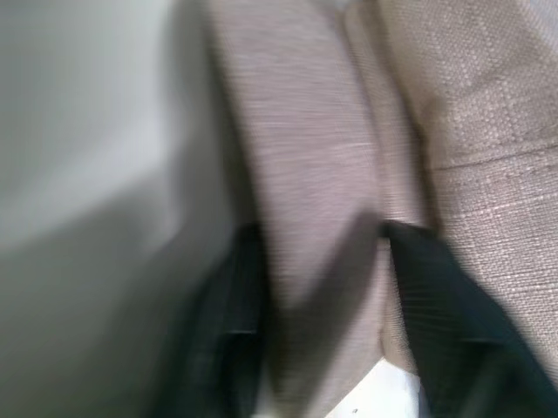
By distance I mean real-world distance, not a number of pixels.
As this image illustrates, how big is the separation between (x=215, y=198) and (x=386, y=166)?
0.06 m

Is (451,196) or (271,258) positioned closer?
(271,258)

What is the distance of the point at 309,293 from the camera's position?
0.08 metres

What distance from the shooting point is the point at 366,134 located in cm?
10.2

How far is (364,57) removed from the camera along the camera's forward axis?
0.11 metres

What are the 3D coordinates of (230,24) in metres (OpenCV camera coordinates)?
(-0.010, -0.043, 0.081)

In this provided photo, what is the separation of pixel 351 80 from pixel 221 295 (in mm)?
75

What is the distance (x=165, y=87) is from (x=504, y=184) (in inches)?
3.76

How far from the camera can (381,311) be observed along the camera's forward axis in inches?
3.99

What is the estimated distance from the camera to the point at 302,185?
0.270ft

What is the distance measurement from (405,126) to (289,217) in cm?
6.1

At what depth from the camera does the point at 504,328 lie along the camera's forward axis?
0.07 meters

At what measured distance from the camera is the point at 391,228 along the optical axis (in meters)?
0.08

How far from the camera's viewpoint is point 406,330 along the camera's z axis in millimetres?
81

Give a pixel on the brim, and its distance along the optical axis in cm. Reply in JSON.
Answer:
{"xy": [314, 217], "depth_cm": 8.3}

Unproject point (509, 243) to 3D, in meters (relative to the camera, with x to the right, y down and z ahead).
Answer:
(0.068, 0.010, 0.100)

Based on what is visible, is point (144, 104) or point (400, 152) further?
point (400, 152)
